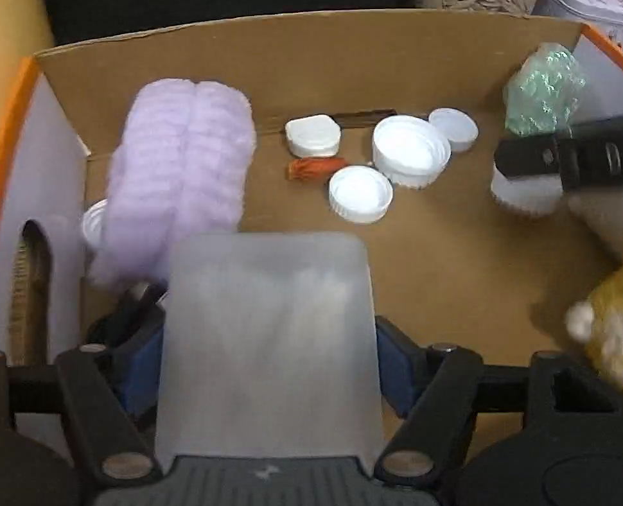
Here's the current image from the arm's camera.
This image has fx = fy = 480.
The scene depth at the spot at 223,413 is 11.3cm.
Comparing how far the spot at 501,38 and the spot at 60,318 are from the camera, the farther is the spot at 501,38.
As the crow flies, the spot at 223,413 to the spot at 314,26 is 17.9cm.
The camera's distance to the spot at 442,162 comes out to 23.0cm.
Seen from the camera, the spot at 609,232 lies at a depth of 20.7cm.
Between the spot at 392,457 and the spot at 314,26, the lens is nearest to the spot at 392,457.
